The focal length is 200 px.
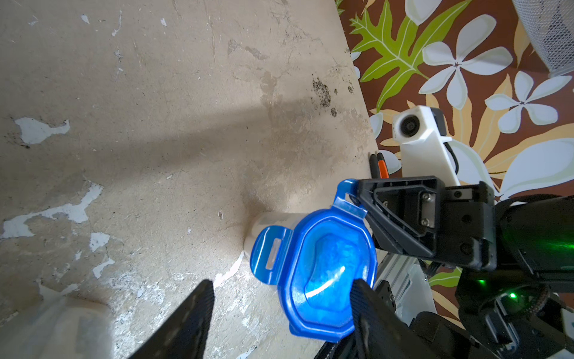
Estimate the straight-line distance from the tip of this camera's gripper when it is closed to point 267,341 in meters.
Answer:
0.231

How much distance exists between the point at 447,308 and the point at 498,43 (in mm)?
612

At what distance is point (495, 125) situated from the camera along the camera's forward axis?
1.303 ft

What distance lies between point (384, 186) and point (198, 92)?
23.6cm

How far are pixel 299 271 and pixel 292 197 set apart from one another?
184 millimetres

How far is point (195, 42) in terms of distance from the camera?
0.259 m

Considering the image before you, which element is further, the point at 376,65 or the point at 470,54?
the point at 376,65

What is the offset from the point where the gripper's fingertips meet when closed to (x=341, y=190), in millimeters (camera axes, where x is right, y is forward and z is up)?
(46, 70, 40)

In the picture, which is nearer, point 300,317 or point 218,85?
point 300,317

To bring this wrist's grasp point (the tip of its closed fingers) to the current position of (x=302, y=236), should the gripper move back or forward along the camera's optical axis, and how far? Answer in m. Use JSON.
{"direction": "forward", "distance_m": 0.050}

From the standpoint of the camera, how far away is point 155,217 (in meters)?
0.209

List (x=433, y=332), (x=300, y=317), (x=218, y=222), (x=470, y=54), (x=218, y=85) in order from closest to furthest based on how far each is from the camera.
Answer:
1. (x=300, y=317)
2. (x=218, y=222)
3. (x=218, y=85)
4. (x=433, y=332)
5. (x=470, y=54)

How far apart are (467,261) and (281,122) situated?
0.270 metres

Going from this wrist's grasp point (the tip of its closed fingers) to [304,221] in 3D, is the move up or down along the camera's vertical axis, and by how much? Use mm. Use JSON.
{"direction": "up", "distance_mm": 20}

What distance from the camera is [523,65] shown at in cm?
35.1

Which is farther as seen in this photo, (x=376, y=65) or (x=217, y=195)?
(x=376, y=65)

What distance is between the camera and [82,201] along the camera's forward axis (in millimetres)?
178

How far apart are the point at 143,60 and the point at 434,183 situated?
316 mm

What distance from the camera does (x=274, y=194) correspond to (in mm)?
303

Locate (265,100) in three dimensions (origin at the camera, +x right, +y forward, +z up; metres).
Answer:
(-0.032, 0.316, 0.113)

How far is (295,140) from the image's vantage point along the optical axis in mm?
344

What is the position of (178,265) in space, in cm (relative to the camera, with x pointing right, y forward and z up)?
(-11.5, 21.6, -8.8)

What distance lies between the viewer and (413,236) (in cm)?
16.7

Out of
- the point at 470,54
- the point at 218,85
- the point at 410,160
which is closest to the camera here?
the point at 410,160

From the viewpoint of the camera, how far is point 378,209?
0.161 metres

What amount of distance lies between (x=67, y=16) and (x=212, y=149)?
0.169 meters

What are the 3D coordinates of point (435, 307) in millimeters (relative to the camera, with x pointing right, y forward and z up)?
(442, 592, -359)
